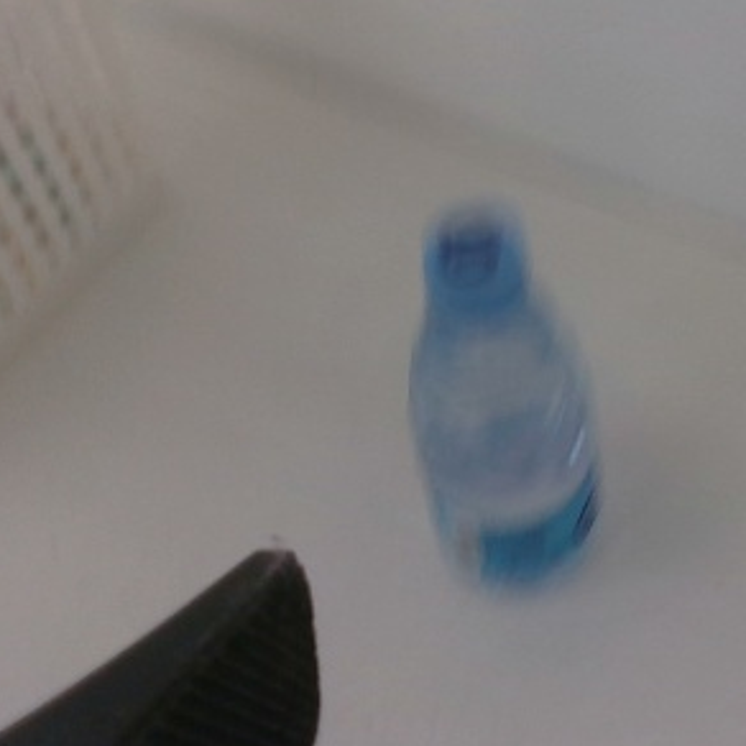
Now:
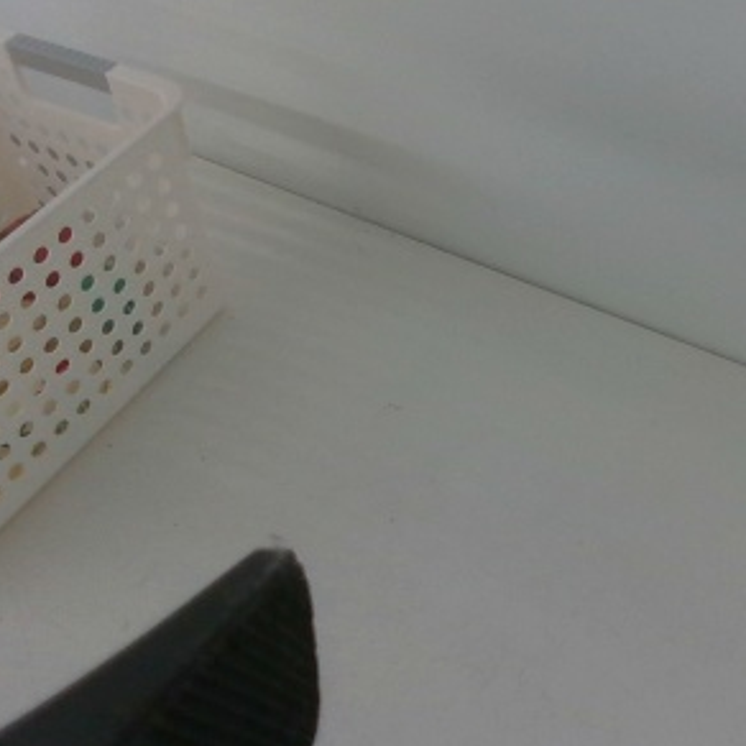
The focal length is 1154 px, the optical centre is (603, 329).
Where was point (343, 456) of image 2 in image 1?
[301, 359]
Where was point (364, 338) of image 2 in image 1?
[322, 231]
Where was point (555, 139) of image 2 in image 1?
out of view
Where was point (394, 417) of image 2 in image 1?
[358, 316]
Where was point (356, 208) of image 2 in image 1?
[311, 89]
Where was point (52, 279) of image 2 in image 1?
out of view
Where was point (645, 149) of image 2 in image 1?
[631, 2]
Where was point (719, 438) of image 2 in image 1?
[718, 332]
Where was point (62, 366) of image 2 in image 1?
out of view
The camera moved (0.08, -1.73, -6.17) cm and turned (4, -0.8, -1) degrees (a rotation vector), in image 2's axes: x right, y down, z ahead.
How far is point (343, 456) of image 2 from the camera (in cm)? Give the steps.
In image 1: (301, 359)
Lens distortion: small
Without the rotation = (301, 359) rotated by (-4, 0.8, 1) degrees = (316, 434)
Parallax in x = 316 - 343 = -27 px
Pixels from centre = 316 - 603 = -287 px
Depth = (focal length * move right - pixels from centre * move ahead) / parallax = (1154 * 0.08 - (-287) * (-6.17)) / (-27) = (92.32 - 1770.79) / (-27) = -1678.47 / (-27) = 62.2 cm
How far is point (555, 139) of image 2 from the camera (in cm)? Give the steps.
In image 1: out of view, so can't triangulate
Depth ~ 59.9 cm
